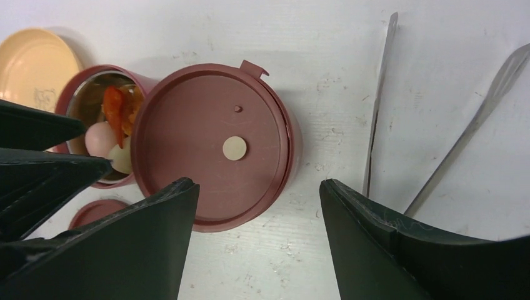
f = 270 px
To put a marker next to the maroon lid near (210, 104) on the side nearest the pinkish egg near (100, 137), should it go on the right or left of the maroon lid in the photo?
left
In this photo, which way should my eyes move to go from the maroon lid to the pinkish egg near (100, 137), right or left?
left
